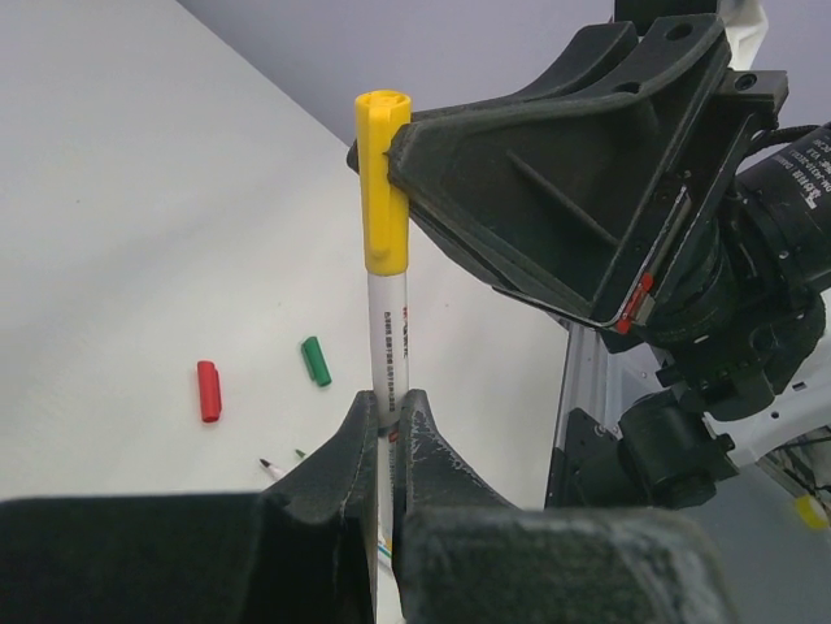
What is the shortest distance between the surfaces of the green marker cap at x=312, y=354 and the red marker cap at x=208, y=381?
7.6 cm
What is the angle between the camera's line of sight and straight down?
54°
